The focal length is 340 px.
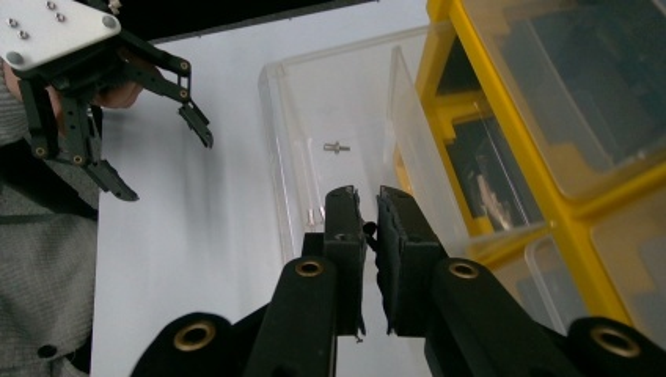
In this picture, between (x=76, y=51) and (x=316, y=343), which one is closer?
(x=316, y=343)

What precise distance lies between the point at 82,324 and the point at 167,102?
0.280 meters

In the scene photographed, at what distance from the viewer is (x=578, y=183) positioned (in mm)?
121

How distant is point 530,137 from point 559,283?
0.196ft

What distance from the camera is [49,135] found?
0.246 m

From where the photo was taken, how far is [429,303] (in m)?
0.077

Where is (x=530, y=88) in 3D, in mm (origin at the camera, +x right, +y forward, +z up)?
(85, 145, 43)

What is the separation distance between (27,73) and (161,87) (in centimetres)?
8.1

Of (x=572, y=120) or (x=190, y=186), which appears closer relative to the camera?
(x=572, y=120)

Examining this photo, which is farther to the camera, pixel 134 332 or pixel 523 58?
pixel 134 332

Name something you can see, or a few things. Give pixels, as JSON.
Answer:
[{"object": "clear drawer", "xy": [338, 157]}]

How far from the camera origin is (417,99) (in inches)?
7.00

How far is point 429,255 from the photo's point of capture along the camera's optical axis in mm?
75

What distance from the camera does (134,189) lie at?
38.6 centimetres

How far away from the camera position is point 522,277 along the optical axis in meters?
0.172

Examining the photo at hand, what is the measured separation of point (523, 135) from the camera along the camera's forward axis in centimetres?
14.3

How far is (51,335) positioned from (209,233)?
0.217 m

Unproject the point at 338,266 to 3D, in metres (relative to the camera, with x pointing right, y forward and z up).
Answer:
(0.001, 0.077, -0.018)
